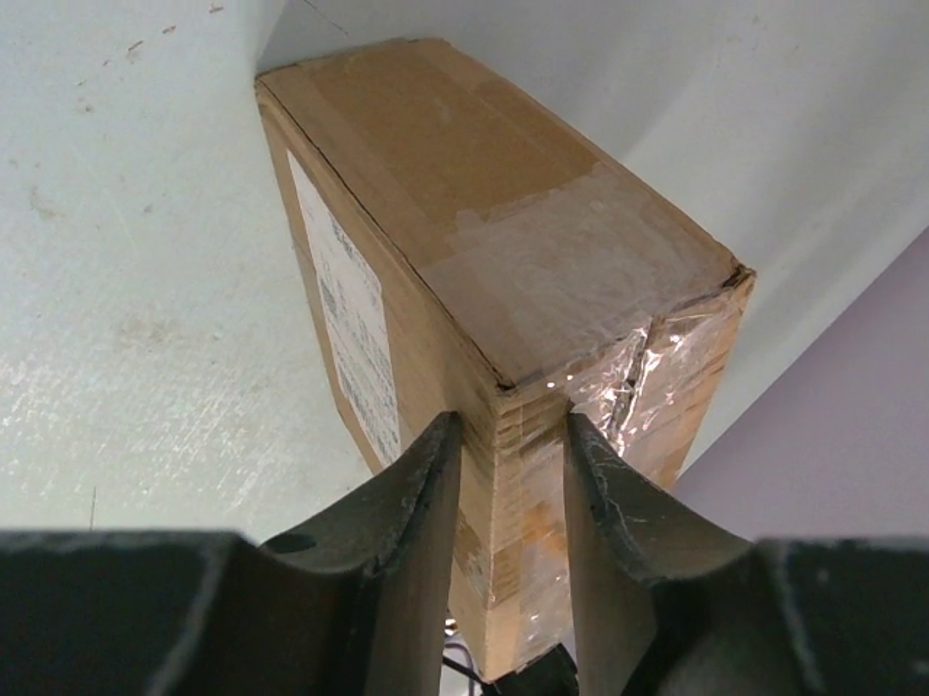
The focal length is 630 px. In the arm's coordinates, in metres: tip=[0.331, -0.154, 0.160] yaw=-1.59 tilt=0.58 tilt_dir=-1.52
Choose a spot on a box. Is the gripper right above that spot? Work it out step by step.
Box: at (526, 293)
Spot straight below the gripper: (509, 423)
Error right in the image ≈ 0.012 m
Error up in the image ≈ 0.026 m
Image right, in the arm's axes = (cos(yaw), sin(yaw)) = (cos(-1.59), sin(-1.59)) = (-0.019, -1.000)
Image up, in the arm's axes = (-sin(yaw), cos(yaw)) = (1.000, -0.019)
Move = error right · image right + error up · image up = 0.012 · (-0.019, -1.000) + 0.026 · (1.000, -0.019) = (0.026, -0.012) m
Goal = tip + move = (0.331, -0.154) + (0.026, -0.012) = (0.357, -0.166) m
Distance to move = √(0.026² + (-0.012)²) = 0.029 m
Lined up (within 0.02 m)? 0.029 ≥ 0.02, so no
